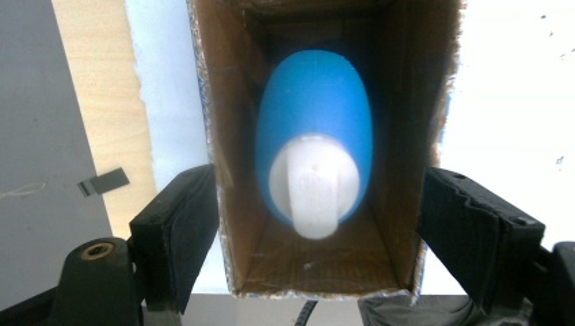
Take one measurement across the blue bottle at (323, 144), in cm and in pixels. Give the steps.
True size ≈ 5.1 cm
Edges: (256, 144), (372, 144)
Size in pixels = 372 − 256 = 116 px
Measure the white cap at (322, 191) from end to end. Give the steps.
True size ≈ 3.2 cm
Edges: (281, 150), (345, 214)
Size in pixels = √((345 − 281)² + (214 − 150)²) = 91 px
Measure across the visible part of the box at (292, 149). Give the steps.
True size ≈ 10.0 cm
Edges: (209, 149), (435, 149)
Size in pixels = 435 − 209 = 226 px
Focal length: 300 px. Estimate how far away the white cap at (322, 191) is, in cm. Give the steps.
Depth = focal length × true size / size in pixels = 300 × 3.2 / 91 = 10.5 cm
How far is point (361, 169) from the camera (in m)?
0.122
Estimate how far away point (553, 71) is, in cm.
26.5
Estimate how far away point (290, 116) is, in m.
0.121
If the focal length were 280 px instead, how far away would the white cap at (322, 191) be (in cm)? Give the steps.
Depth = focal length × true size / size in pixels = 280 × 3.2 / 91 = 9.8 cm
